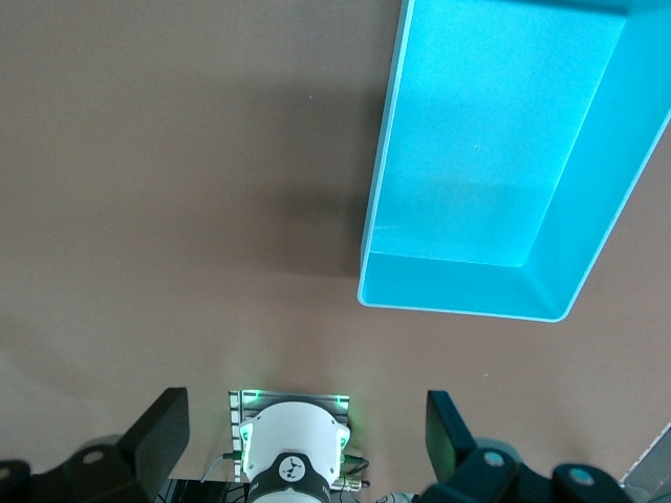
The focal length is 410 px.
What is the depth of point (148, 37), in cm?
39.5
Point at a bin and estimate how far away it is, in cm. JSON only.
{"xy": [461, 288], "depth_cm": 48.4}
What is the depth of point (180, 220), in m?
0.50
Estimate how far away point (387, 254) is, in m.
0.53
